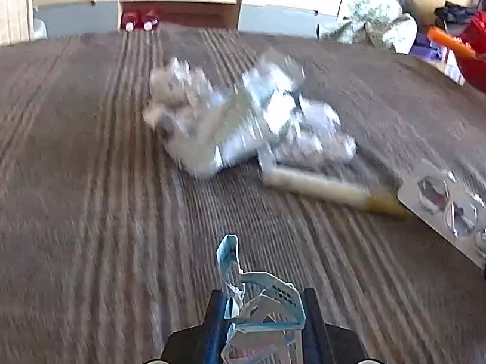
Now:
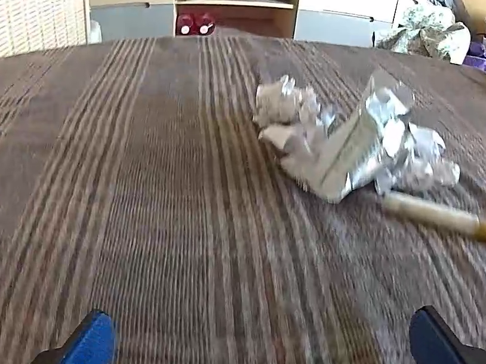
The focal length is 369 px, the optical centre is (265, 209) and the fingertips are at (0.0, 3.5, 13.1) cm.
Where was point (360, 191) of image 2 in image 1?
[242, 168]
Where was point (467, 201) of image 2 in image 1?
[365, 175]
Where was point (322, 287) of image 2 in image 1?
[182, 262]
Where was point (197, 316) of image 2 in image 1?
[60, 287]
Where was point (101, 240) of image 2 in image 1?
out of view
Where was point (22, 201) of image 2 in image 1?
out of view
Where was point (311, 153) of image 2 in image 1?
[186, 130]
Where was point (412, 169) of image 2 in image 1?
[298, 144]
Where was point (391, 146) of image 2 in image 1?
[275, 121]
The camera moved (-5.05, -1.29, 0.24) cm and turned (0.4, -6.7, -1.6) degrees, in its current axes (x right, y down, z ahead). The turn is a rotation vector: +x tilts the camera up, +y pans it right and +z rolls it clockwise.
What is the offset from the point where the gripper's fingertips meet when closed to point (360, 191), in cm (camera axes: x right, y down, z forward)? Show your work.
Match in image 1: (242, 168)
Lens distortion: small
Corrected for the turn = (242, 168) rotated by (-0.4, 6.7, 1.6) degrees = (286, 171)
Parallax in x = 286 - 360 = -74 px
Pixels from centre = 286 - 265 = 21 px
Depth = (focal length * move right - pixels from centre * move ahead) / parallax = (369 * (-5.05) - 21 * 0.24) / (-74) = (-1863.45 - 5.04) / (-74) = -1868.49 / (-74) = 25.2 cm
Right of the camera ~ 6.7 cm
Down from the camera ~ -1.3 cm
From the fingertips = (right, down, depth) - fingertips = (6.7, -1.3, 25.2) - (0.0, 3.5, 13.1) = (6.7, -4.8, 12.1) cm
Between the fingers? no
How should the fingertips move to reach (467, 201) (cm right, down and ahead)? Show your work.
Match in image 1: (365, 175)
Lens distortion: too large to triangulate
Depth ~ 25.6 cm
Right of the camera ~ 15.8 cm
Down from the camera ~ -0.6 cm
From the fingertips = (right, down, depth) - fingertips = (15.8, -0.6, 25.6) - (0.0, 3.5, 13.1) = (15.8, -4.1, 12.5) cm
Between the fingers? no
